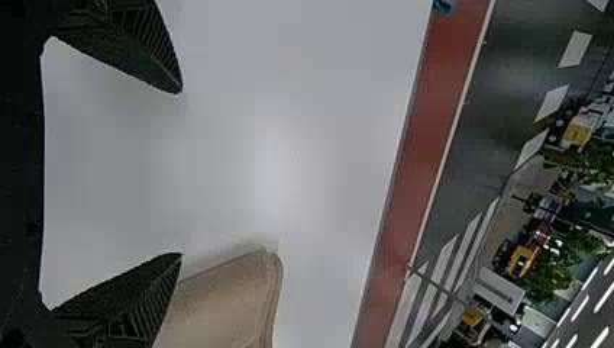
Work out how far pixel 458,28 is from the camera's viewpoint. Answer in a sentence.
In camera coordinates, pixel 458,28 has a depth of 2.26 metres.
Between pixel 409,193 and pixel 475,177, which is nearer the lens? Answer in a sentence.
Between pixel 409,193 and pixel 475,177, the nearer to the camera turns out to be pixel 409,193.
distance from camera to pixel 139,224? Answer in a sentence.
Pixel 139,224 appears at a camera distance of 0.26 metres.
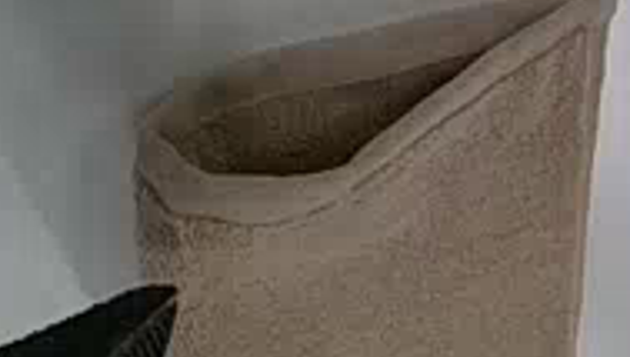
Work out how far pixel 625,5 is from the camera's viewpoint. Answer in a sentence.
In camera coordinates, pixel 625,5 has a depth of 0.26 metres.
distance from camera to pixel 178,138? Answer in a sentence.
Pixel 178,138 appears at a camera distance of 0.22 metres.
